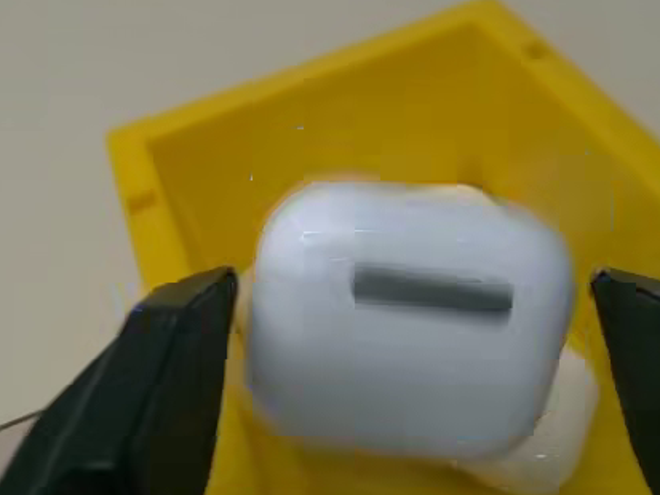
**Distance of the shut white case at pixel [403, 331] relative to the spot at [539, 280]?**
approx 0.8 in

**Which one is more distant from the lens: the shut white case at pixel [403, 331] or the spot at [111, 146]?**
The spot at [111, 146] is further away.

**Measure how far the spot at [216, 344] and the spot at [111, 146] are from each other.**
The distance is about 3.7 in.

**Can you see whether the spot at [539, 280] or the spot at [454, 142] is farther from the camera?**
The spot at [454, 142] is further away.

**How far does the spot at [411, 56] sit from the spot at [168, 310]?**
roughly 4.9 in

